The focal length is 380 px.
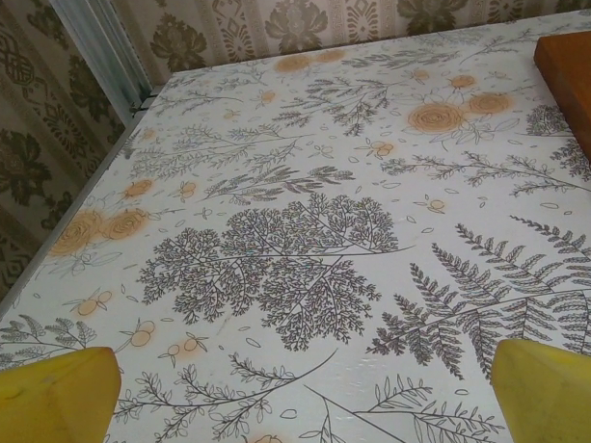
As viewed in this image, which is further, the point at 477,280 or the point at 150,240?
the point at 150,240

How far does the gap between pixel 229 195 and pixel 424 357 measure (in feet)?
0.543

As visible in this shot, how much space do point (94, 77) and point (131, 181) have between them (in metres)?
0.209

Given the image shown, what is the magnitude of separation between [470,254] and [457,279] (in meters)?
0.018

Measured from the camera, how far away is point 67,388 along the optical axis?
0.250ft

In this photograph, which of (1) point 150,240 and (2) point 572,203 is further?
(1) point 150,240

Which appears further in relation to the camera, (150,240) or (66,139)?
(66,139)

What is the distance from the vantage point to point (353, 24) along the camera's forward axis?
40.1 cm

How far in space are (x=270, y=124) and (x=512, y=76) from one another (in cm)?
20.0

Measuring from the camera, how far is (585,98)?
0.236 meters

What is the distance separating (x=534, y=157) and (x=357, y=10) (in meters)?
0.255

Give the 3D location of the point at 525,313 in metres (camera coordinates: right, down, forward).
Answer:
(0.104, 0.042, 0.167)

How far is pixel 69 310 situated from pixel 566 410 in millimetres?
243

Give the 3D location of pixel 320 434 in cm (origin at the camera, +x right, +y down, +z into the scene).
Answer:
(1.0, 8.7, 15.0)

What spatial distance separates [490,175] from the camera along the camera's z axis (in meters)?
0.230

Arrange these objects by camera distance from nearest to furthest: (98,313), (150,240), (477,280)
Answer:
(477,280) → (98,313) → (150,240)

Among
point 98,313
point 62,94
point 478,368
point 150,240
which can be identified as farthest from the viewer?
point 62,94

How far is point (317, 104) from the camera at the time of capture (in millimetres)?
330

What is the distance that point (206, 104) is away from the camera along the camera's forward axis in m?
0.372

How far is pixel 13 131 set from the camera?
33.3 cm

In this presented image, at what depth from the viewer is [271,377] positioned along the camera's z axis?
0.560 feet

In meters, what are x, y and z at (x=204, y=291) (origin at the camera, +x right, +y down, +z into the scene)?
(-0.051, 0.040, 0.213)

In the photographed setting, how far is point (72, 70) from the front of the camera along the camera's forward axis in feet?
1.323
